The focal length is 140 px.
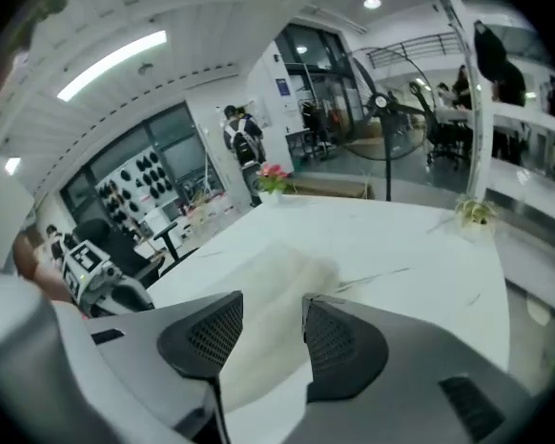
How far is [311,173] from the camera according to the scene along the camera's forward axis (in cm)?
246.6

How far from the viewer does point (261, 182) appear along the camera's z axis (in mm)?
490

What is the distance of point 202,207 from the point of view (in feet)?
8.090

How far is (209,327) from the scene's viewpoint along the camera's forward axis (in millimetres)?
67

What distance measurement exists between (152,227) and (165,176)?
3.557 ft

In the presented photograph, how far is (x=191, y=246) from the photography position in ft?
7.489

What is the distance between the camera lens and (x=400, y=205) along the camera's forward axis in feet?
0.989

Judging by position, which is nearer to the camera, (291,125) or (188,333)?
(188,333)

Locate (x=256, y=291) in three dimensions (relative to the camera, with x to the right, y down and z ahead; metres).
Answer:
(-0.039, 0.126, 0.244)

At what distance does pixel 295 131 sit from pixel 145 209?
358.7cm

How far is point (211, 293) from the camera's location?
0.267m

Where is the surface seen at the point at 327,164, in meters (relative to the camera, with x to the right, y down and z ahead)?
(0.977, -1.124, 2.628)

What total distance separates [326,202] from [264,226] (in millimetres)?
206

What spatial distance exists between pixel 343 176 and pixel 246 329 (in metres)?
2.147

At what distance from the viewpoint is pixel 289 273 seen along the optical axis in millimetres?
256

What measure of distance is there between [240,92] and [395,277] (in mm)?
3606

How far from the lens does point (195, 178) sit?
8.877ft

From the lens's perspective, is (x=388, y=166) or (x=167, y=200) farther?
(x=167, y=200)

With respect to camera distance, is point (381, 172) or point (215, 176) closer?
point (381, 172)

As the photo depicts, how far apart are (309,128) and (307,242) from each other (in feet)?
11.814

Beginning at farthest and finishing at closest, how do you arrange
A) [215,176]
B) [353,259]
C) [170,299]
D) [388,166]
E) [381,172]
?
[215,176] → [381,172] → [388,166] → [170,299] → [353,259]

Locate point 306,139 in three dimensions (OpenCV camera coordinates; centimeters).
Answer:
(74.0, -207.6, 331.6)

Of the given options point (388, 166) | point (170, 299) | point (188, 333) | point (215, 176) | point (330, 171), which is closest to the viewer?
point (188, 333)
